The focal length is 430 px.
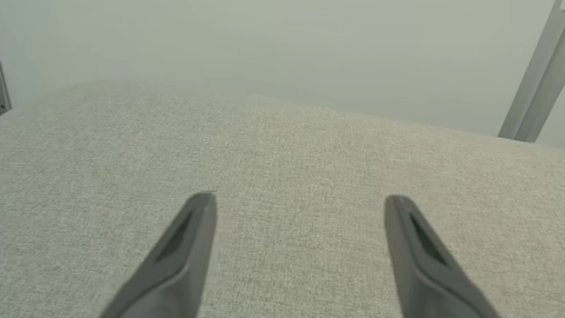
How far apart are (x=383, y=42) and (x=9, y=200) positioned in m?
0.60

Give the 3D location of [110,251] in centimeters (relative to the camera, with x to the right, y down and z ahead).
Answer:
(-10.0, 5.4, 24.4)

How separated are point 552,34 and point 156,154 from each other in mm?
651

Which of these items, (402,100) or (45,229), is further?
(402,100)

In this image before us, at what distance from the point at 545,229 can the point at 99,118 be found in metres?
0.38

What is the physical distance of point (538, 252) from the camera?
276 millimetres

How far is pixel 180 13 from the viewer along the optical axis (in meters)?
0.74

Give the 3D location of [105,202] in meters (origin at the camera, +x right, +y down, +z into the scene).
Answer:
(-0.118, 0.029, 0.281)

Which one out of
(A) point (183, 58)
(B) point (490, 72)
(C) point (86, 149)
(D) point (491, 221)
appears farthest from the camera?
(A) point (183, 58)

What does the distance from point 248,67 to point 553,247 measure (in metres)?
0.59

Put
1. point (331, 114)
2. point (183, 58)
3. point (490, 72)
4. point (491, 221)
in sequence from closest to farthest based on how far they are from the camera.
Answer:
1. point (491, 221)
2. point (331, 114)
3. point (490, 72)
4. point (183, 58)

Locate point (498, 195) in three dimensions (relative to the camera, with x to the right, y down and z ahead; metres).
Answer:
(0.172, 0.029, 0.331)

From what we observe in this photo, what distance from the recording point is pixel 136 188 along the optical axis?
0.30m

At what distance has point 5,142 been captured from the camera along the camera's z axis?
0.35 meters

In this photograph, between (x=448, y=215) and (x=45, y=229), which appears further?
(x=448, y=215)

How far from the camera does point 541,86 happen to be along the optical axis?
712 millimetres

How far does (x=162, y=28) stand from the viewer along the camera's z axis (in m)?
0.76

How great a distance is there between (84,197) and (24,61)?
0.70m

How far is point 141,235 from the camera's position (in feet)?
0.84

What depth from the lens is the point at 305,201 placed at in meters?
0.30

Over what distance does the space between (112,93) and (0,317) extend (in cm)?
29.4

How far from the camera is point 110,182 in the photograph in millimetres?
302

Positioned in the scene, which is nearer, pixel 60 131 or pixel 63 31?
pixel 60 131
